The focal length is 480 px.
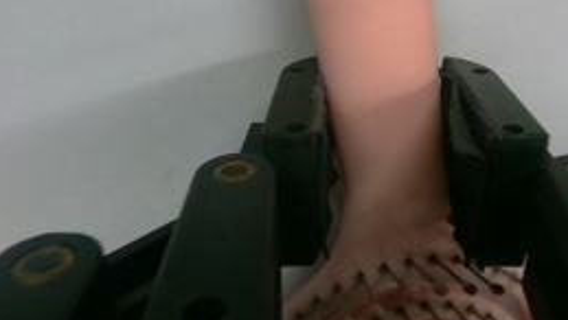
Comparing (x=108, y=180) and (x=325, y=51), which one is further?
(x=108, y=180)

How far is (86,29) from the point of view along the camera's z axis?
10.9 centimetres

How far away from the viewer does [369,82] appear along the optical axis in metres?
0.087

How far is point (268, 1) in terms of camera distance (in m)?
0.108

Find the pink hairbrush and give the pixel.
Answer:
(404,316)

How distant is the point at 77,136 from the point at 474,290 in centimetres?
8.9

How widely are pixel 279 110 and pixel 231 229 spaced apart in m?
0.026

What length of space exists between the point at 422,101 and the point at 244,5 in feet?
0.154

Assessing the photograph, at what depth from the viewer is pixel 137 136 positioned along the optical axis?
11.1cm

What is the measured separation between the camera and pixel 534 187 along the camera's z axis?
0.072 m

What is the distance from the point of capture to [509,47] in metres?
0.107

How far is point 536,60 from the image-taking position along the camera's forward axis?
107mm

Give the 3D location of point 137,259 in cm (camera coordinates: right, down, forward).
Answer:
(-2.1, 1.4, 7.4)

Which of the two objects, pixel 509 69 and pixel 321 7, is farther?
pixel 509 69

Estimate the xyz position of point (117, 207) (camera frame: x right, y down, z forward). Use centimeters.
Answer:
(-3.6, 1.0, 11.3)

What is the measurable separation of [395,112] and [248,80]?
37mm

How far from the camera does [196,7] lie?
0.108m

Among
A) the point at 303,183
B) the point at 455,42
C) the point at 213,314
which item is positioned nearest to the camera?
the point at 213,314
